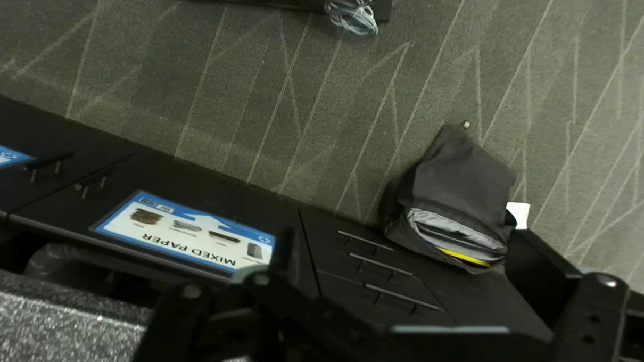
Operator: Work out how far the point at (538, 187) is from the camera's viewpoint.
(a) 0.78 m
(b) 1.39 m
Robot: (b)
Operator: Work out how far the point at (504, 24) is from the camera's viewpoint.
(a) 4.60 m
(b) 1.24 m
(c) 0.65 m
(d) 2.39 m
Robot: (b)
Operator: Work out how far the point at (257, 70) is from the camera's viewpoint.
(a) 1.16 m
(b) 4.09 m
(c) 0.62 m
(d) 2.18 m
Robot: (a)
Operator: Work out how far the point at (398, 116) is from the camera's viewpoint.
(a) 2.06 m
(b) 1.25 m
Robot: (b)
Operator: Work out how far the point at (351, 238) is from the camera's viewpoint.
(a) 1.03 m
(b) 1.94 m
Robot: (a)
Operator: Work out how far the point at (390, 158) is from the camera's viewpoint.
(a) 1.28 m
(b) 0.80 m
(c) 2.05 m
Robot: (a)
